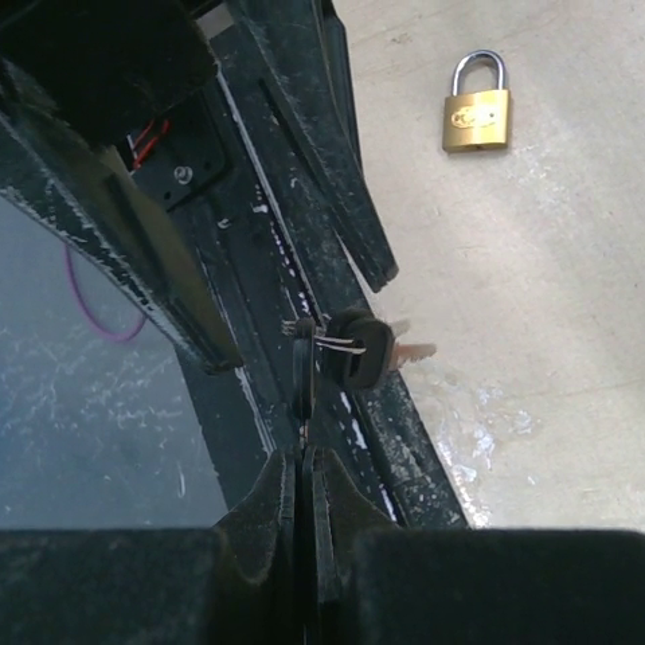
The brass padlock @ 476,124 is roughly 3.5 centimetres across.
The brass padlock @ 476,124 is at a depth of 33.1 centimetres.
